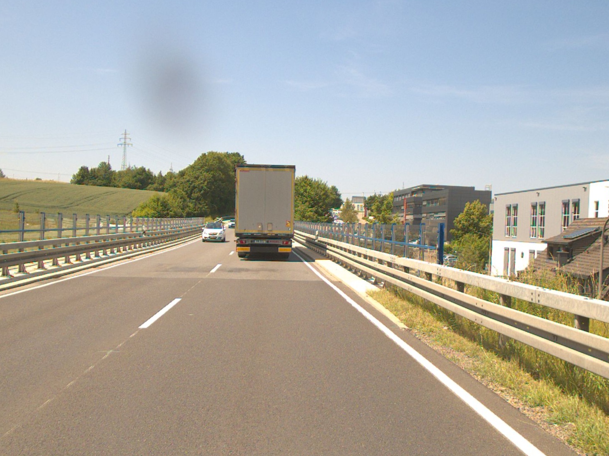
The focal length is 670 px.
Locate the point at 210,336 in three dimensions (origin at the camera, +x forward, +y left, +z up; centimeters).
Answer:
(930, 131, -145)

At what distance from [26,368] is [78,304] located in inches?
230

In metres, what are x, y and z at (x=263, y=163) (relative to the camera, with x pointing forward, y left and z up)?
(28.12, 1.72, 2.58)

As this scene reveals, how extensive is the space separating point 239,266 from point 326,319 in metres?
13.9

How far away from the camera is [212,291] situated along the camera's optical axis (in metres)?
15.5

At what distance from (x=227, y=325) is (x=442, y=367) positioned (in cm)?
404

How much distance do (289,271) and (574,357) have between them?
1749 centimetres

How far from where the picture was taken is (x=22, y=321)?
10.6m

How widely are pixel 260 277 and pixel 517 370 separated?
13538 millimetres

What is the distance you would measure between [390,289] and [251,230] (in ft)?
44.4

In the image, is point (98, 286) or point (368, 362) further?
point (98, 286)

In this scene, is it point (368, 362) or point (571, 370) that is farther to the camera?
point (368, 362)

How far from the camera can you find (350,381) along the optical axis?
673cm

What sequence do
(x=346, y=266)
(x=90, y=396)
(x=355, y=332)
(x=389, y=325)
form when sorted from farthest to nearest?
1. (x=346, y=266)
2. (x=389, y=325)
3. (x=355, y=332)
4. (x=90, y=396)

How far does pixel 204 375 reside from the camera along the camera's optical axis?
6920 millimetres

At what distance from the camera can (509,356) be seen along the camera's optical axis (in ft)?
26.4

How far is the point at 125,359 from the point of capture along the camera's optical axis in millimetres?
7597

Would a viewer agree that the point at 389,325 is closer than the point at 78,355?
No

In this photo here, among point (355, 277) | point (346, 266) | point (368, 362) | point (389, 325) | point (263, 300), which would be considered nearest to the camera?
point (368, 362)

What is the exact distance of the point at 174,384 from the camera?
6.39 m

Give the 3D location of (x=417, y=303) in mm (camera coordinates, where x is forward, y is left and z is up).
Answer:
(12509, -2101, -1341)

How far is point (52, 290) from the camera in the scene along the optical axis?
1531 centimetres

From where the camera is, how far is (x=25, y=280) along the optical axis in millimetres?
16625
